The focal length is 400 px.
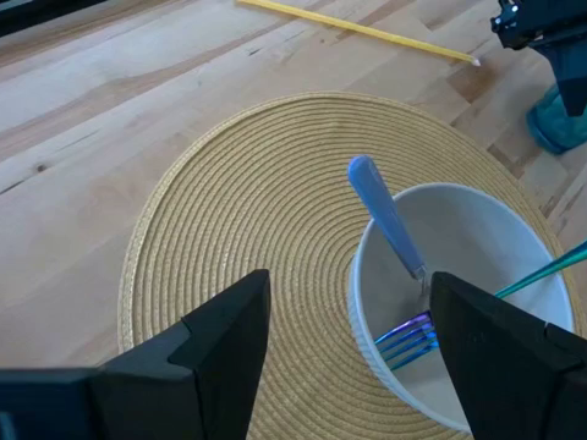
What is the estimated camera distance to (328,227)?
344mm

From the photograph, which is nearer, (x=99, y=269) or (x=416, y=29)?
(x=99, y=269)

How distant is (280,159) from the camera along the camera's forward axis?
360 mm

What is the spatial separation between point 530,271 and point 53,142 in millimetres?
386

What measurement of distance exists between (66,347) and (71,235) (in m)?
0.08

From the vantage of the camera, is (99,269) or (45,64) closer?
(99,269)

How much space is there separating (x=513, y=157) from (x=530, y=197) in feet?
0.17

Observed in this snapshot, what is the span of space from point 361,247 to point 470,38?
408 millimetres

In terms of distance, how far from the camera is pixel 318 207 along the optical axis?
0.35m

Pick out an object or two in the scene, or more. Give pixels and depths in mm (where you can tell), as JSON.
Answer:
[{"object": "cream bowl", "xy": [476, 241], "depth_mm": 313}, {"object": "thin yellow stick", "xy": [355, 29], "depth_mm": 456}, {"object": "purple-blue handle", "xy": [387, 220]}, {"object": "round woven mat", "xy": [234, 209], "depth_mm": 331}]

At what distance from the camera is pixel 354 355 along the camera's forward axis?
0.30 metres

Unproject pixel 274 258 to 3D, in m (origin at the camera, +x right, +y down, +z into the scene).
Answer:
(-0.015, 0.031, 0.322)

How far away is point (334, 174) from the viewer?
0.37 meters

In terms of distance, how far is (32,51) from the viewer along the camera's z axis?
1.148 feet

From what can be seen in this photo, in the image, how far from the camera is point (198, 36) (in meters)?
0.40

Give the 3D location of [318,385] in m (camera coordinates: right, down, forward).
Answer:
(0.019, 0.122, 0.290)

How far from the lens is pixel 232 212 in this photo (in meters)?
0.33
